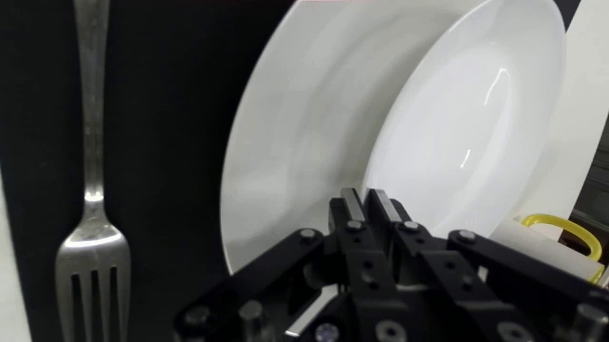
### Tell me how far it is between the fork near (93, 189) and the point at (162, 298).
I'd say 69 mm.

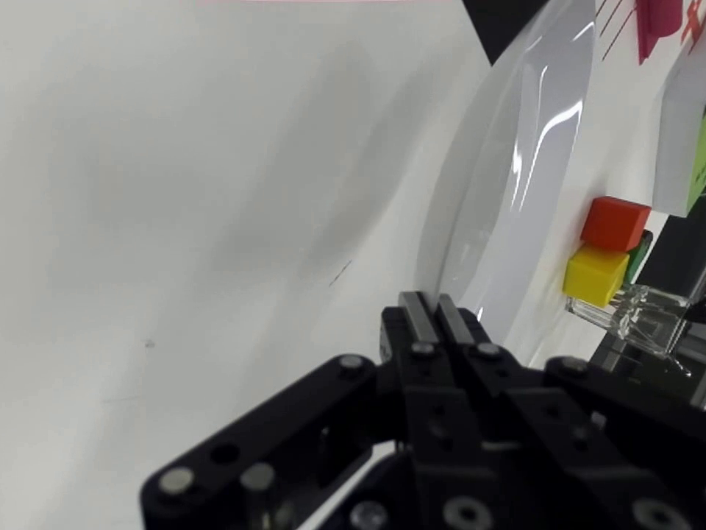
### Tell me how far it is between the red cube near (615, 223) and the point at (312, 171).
I'd say 456 mm.

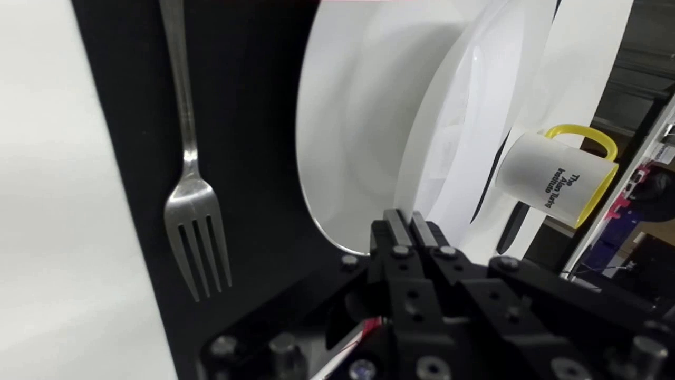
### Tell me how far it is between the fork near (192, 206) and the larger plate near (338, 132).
I'd say 81 mm.

